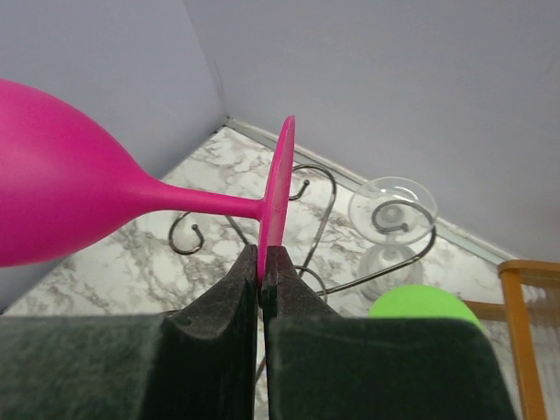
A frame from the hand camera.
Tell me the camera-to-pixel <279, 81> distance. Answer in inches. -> 28.5 inches
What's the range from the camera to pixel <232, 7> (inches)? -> 26.0 inches
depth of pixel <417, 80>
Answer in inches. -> 20.0 inches
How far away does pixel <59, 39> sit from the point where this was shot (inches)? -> 23.6 inches
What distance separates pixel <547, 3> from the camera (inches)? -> 13.8 inches
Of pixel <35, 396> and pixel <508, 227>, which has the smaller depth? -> pixel <35, 396>
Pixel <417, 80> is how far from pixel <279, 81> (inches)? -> 11.8 inches
